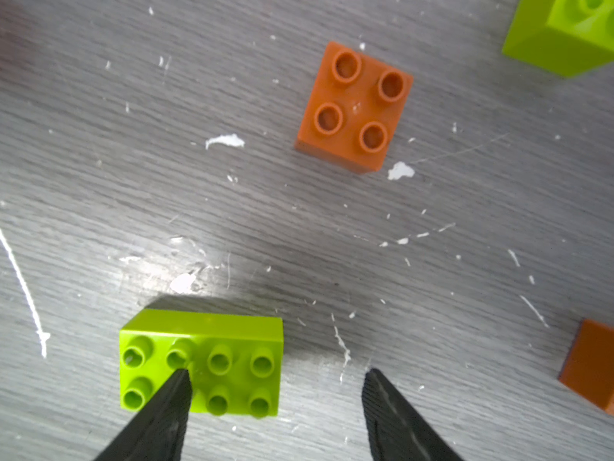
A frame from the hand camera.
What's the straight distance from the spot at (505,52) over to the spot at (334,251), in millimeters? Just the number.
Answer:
98
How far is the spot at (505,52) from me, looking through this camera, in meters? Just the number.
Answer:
0.11
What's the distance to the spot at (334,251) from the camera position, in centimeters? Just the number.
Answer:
11
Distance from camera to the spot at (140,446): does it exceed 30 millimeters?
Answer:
Yes.
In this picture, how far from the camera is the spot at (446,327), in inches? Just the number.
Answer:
5
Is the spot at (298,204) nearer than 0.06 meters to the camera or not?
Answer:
No.
